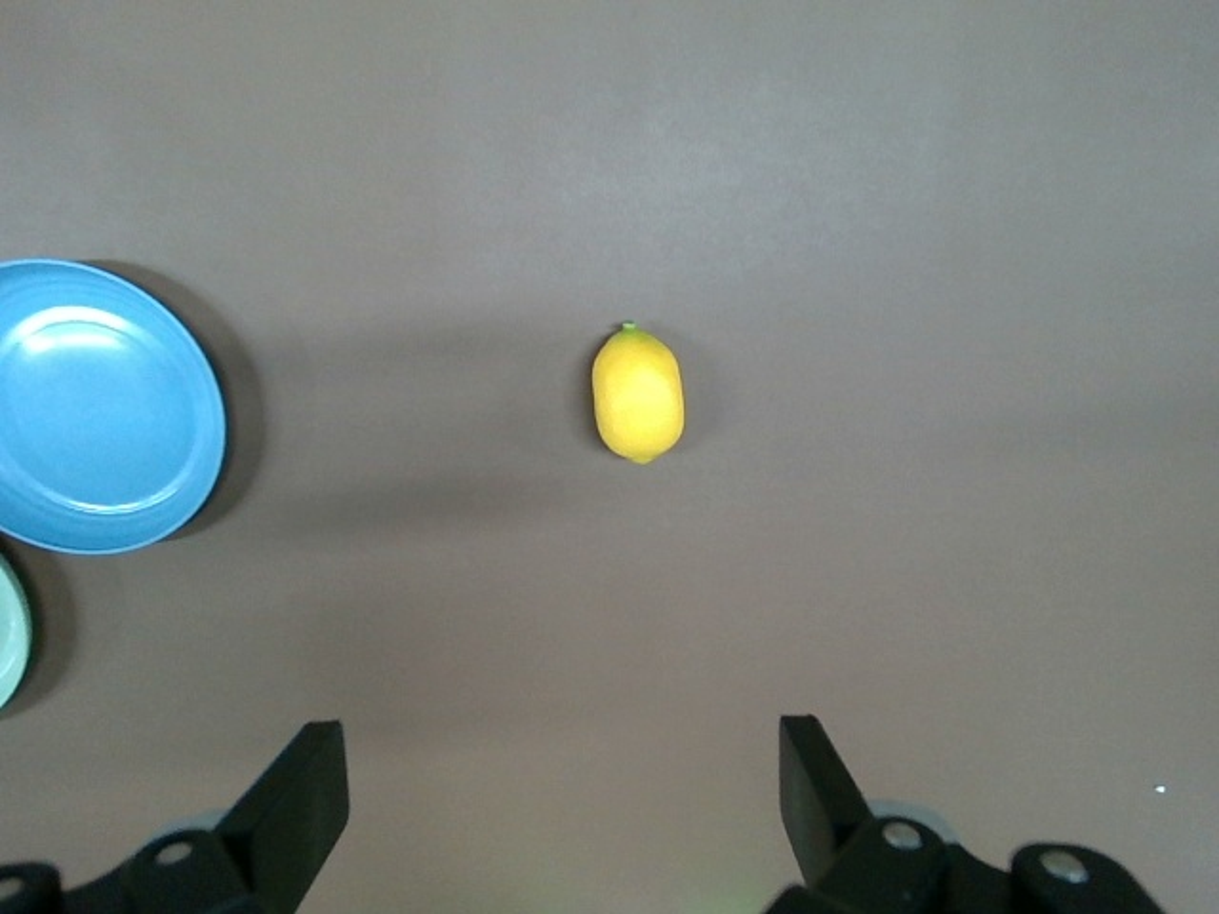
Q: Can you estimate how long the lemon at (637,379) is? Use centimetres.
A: 9 cm
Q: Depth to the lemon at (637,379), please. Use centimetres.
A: 46 cm
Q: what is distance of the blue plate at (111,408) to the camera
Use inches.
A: 20 in
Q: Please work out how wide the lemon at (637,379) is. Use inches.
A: 2 in
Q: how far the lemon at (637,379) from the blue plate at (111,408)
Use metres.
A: 0.36 m
